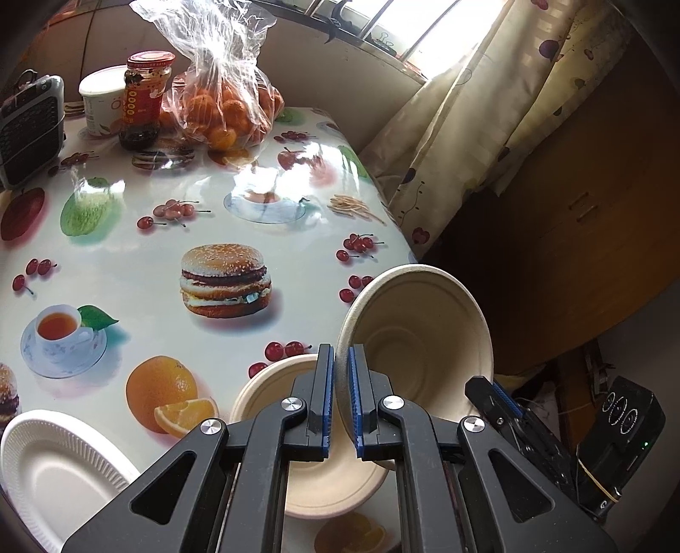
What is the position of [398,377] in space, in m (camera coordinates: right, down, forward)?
(0.046, 0.071, 0.188)

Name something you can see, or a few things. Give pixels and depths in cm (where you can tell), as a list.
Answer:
- jar [147, 98]
- white plate [55, 472]
- white cup [102, 102]
- tabletop [128, 264]: 19.0 cm

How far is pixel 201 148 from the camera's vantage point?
30.3 cm

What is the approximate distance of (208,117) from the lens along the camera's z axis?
27.2 cm

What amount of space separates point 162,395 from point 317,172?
37.9cm

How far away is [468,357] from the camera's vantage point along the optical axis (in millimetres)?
177

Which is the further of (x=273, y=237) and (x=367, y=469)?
(x=273, y=237)

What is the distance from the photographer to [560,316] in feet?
2.107

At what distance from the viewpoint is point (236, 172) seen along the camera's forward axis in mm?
316

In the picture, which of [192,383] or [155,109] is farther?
[155,109]

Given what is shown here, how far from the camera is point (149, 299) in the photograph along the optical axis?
191 millimetres

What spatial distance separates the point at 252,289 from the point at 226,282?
0.027 metres

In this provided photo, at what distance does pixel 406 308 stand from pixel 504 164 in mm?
872

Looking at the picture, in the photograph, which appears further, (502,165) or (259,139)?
(502,165)

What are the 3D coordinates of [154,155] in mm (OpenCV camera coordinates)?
(-250, -177, 256)

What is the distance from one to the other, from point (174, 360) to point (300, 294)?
0.482 ft

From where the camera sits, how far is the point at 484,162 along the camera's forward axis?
454 mm

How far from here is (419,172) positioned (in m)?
0.508
